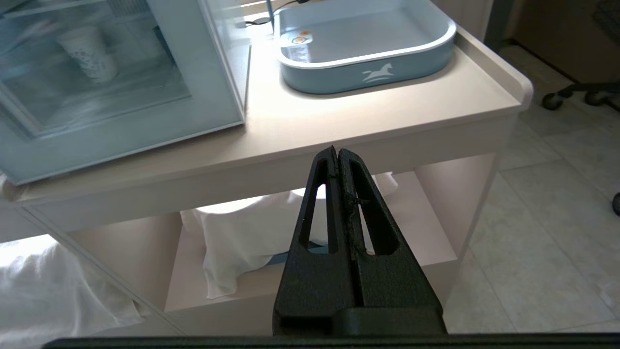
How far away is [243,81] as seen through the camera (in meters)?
0.58

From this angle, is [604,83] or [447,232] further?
[604,83]

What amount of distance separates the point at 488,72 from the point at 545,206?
1.11 metres

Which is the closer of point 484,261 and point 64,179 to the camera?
point 64,179

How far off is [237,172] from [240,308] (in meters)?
0.54

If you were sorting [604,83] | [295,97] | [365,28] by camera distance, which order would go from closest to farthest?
[295,97], [365,28], [604,83]

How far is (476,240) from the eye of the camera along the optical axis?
1.27 m

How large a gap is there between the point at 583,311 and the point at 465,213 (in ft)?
2.49

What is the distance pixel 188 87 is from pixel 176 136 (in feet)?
0.32

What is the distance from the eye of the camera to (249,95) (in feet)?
2.00

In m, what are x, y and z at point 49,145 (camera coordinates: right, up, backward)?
(-0.431, 0.052, -0.513)

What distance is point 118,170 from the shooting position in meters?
0.51

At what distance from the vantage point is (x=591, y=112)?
65.52 inches

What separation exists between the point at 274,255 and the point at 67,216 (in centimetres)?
48.7

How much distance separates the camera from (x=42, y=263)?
0.81 m

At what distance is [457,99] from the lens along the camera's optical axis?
0.51 m

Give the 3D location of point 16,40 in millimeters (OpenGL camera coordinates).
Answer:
(-385, 178, -410)

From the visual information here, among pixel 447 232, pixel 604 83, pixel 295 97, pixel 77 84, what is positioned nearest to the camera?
pixel 77 84

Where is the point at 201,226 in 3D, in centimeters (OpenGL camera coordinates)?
(-28.5, -12.9, -81.9)

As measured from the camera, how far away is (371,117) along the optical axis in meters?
0.51

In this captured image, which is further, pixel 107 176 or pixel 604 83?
pixel 604 83

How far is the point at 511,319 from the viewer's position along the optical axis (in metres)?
1.07

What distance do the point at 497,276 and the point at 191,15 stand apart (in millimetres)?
1294
